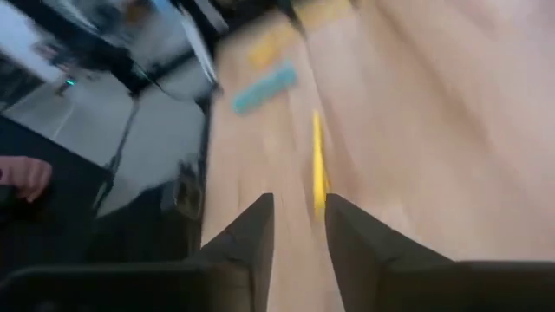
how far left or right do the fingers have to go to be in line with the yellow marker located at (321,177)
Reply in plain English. The side offset from the fingertips to the yellow marker located at (321,177) works out to 4.1 centimeters to the right.
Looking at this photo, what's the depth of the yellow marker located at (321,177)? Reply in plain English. The distance between the lens and the yellow marker located at (321,177) is 31.6 centimeters.
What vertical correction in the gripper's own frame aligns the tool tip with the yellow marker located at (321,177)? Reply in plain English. The up/down offset of the yellow marker located at (321,177) from the tool axis, in gripper coordinates, is 7.6 centimeters down.
